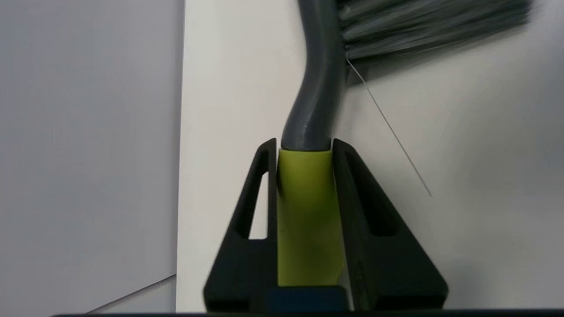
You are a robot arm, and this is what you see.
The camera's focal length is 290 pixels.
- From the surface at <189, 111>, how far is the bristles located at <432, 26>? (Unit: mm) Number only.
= 154
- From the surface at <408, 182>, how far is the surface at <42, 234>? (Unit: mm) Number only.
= 196
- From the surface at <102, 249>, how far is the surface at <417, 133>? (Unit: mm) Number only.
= 199
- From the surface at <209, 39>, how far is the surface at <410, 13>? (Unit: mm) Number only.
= 124
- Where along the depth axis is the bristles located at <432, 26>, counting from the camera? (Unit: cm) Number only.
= 10.9
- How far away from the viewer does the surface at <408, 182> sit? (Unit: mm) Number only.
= 120
